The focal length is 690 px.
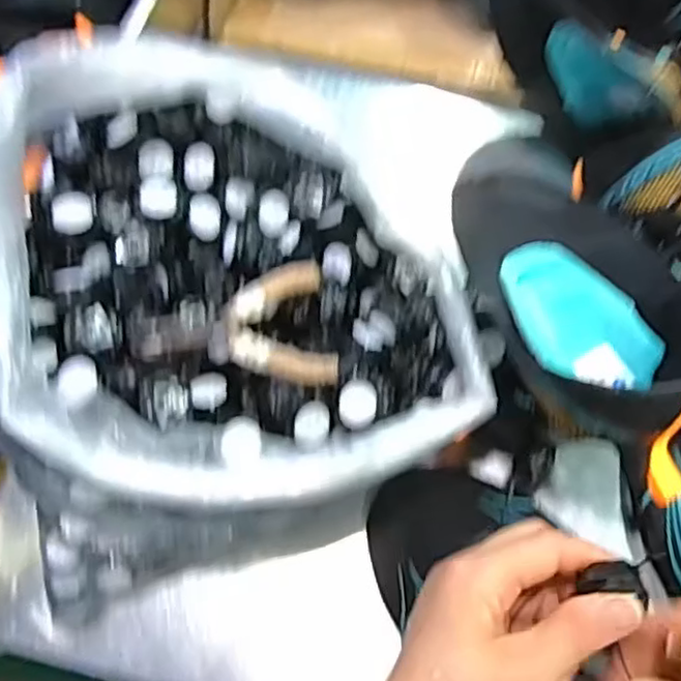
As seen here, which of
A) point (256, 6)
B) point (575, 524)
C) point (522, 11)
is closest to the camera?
point (575, 524)

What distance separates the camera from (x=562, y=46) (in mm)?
513

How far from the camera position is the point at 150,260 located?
0.39 meters

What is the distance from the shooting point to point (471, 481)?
1.441ft

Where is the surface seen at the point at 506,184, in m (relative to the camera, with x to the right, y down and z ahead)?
(0.108, -0.101, 0.438)

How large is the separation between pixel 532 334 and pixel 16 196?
28.7 cm

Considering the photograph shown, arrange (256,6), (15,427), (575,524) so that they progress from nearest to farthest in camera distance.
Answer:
(15,427) < (575,524) < (256,6)

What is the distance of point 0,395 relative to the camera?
0.32 meters

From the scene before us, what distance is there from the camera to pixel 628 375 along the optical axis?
1.318 ft

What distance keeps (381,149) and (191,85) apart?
25.6 centimetres

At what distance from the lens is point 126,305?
1.239 feet

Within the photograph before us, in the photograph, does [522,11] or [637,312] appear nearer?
[637,312]

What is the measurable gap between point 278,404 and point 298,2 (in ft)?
1.43

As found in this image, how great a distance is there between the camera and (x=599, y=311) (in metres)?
0.41

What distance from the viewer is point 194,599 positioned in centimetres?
43.2

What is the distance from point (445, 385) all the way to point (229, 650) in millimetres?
205

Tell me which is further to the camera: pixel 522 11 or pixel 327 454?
pixel 522 11

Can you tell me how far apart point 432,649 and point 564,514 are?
20.3cm

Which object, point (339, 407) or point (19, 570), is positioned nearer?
point (339, 407)

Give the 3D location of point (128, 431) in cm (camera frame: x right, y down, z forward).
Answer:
(-9.9, 4.2, 33.8)

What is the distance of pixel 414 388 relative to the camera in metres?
0.39

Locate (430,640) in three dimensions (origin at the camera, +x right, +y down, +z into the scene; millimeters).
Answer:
(35, 116, 279)

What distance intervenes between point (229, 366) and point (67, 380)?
8.1 cm
